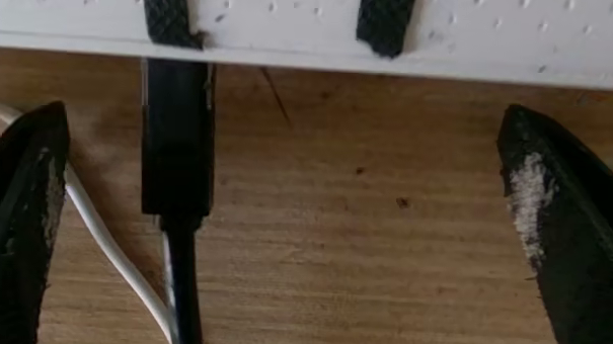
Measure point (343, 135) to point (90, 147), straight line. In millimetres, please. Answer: 52 millimetres
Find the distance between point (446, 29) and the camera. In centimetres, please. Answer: 9.7 centimetres
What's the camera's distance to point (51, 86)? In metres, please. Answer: 0.128 metres
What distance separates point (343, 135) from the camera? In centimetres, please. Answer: 13.5 centimetres
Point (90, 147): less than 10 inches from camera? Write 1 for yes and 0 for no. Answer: 1
